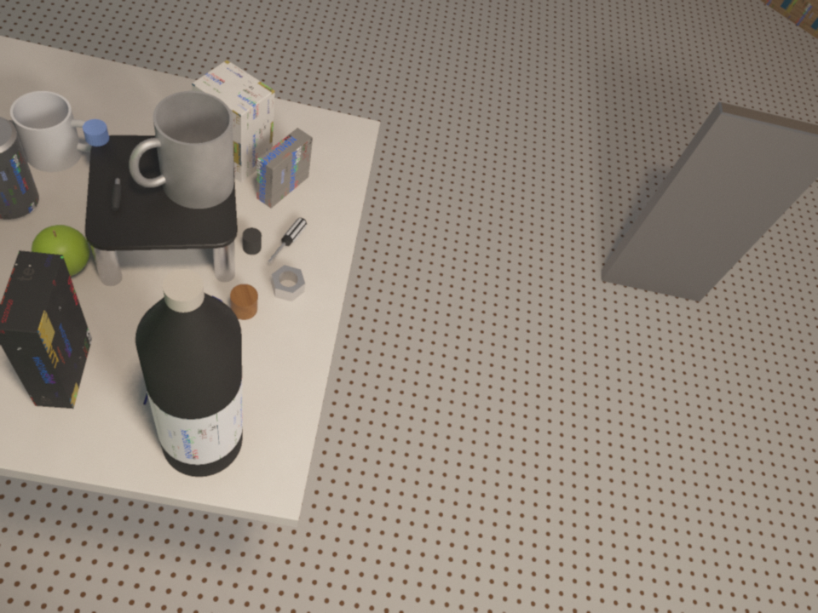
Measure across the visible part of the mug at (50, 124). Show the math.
Real size: about 10.3 cm
Opposite edges: (38, 91), (67, 168)
Size in pixels = sqrt((67 - 38)^2 + (168 - 91)^2) = 82 px
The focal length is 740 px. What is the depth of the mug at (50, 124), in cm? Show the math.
Distance from the camera = focal length * real size / size in pixels = 740 * 10.3 / 82 = 93.0 cm
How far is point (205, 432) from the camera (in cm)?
70.2
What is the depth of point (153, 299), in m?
0.906
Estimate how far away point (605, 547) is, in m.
1.840
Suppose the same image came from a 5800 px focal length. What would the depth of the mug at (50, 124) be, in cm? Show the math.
Distance from the camera = focal length * real size / size in pixels = 5800 * 10.3 / 82 = 728.5 cm
